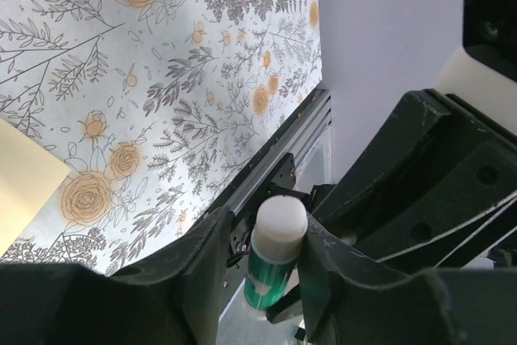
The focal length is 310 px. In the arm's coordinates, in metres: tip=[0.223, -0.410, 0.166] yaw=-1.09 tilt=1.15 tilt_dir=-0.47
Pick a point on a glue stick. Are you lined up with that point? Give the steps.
Glue stick: pixel (281, 222)
Spot straight below the gripper: (74, 169)
Gap right in the picture ≈ -0.032 m, after correcting for the viewing angle (in raw pixels, the point is right of the landing spot)
Gap up in the picture ≈ 0.017 m, after correcting for the viewing angle (in raw pixels, the point is below the landing spot)
Picture right, in the arm's axes = (cos(yaw), sin(yaw)) = (cos(-1.09), sin(-1.09)) = (0.462, -0.887)
Picture up, in the arm's axes = (-sin(yaw), cos(yaw)) = (0.887, 0.462)
Move = gap right × picture right + gap up × picture up = -0.032 × (0.462, -0.887) + 0.017 × (0.887, 0.462) = (0.000, 0.036) m
Goal = tip + move = (0.223, -0.410) + (0.000, 0.036) = (0.223, -0.374) m
Length of the move = √(0.000² + 0.036²) = 0.036 m
Lined up (within 0.02 m)? 0.036 ≥ 0.02, so no
